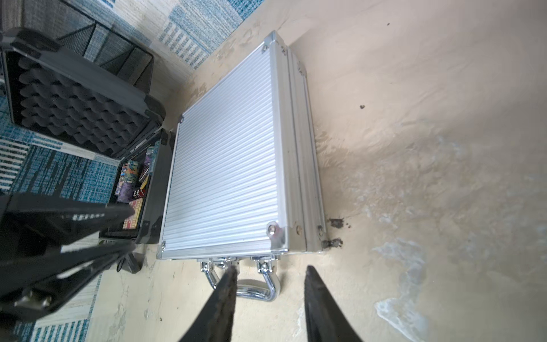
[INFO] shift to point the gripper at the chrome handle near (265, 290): 0.6 centimetres left, 10.8 centimetres down
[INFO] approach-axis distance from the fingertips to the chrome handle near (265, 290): 6.5 centimetres
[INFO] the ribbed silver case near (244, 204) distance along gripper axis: 8.0 centimetres
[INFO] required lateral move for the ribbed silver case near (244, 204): left
